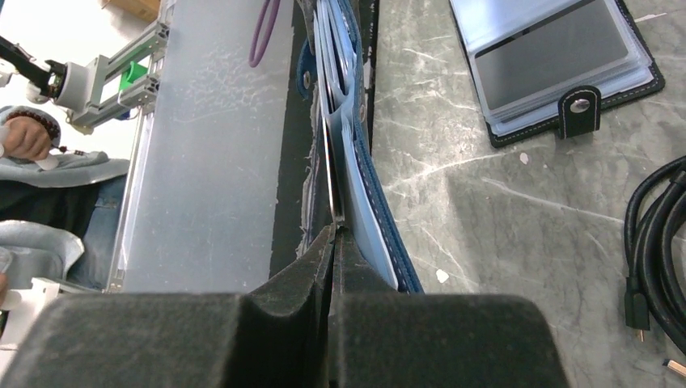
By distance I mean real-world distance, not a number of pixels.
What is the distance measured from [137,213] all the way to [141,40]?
37.7 cm

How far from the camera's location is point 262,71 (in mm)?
471

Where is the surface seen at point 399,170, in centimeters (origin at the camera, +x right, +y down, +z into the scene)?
(4.5, -2.0, 31.5)

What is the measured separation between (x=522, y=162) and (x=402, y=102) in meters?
0.12

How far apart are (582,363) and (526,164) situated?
13.1 cm

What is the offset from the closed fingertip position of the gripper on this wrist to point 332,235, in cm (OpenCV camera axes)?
(0.0, -0.3, -1.8)

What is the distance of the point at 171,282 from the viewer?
0.51 metres

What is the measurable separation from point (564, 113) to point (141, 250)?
62.2 cm

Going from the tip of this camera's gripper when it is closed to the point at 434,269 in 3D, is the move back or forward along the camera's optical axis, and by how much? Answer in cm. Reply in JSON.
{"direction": "forward", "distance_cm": 12.8}

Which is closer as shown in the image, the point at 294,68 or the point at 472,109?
the point at 472,109

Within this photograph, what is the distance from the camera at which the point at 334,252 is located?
4.44 inches

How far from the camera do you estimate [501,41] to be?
0.26 metres

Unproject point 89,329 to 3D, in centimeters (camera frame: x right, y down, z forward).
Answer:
(-2.3, 1.2, 3.1)

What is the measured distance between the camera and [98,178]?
89.8 cm

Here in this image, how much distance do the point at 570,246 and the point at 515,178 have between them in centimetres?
5.8

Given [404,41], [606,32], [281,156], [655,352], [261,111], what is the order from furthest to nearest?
[261,111] > [281,156] > [404,41] > [606,32] > [655,352]

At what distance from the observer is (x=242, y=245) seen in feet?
1.39

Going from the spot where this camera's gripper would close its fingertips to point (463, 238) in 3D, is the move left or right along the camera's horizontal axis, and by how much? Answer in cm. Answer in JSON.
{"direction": "right", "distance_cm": 9.3}

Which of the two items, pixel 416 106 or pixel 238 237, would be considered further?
pixel 238 237

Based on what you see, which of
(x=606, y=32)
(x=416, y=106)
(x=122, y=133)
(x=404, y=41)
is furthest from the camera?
(x=122, y=133)

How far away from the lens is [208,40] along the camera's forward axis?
589 millimetres

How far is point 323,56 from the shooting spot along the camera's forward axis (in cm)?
13.5

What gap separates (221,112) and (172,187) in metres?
0.15

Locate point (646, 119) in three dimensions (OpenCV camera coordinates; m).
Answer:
(0.183, -0.045, 0.214)

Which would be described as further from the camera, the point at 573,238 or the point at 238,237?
the point at 238,237

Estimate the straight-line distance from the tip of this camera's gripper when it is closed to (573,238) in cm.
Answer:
16.9

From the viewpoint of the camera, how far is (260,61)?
0.48 m
